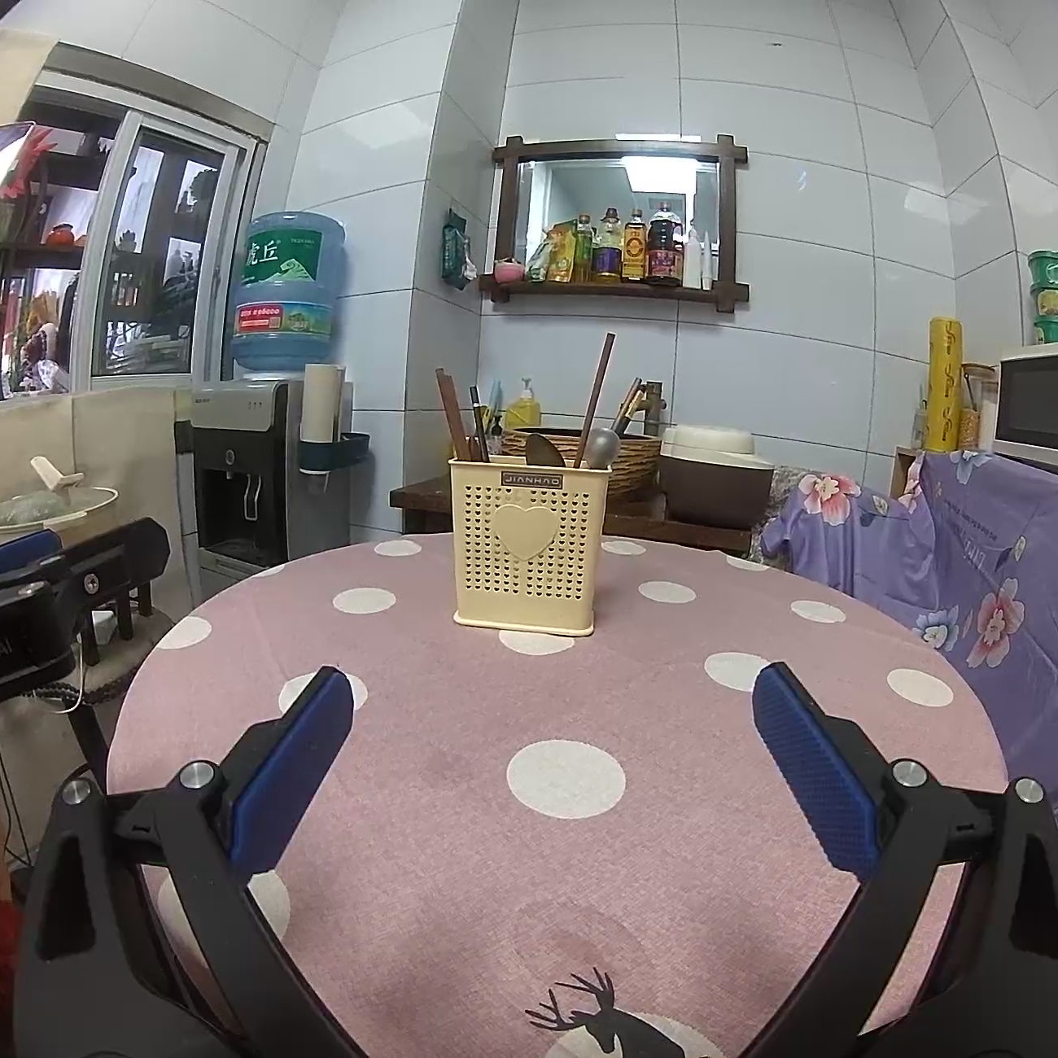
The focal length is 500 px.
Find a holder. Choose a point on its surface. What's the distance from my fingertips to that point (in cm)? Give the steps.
Where the fingertips would meet: at (556, 664), depth ≈ 12.9 cm
Holder: at (523, 545), depth ≈ 43.8 cm
Ahead = object depth - fingertip depth = 43.8 - 12.9 = 30.9 cm
Right of the fingertips ≈ -2.6 cm
Down from the fingertips ≈ -2.0 cm
Distance = sqrt(ahead^2 + right^2 + down^2) = sqrt(30.9^2 + (-2.6)^2 + (-2.0)^2) = 31.1 cm
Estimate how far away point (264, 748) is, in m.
0.072
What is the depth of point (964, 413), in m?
0.921
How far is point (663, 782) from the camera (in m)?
0.260
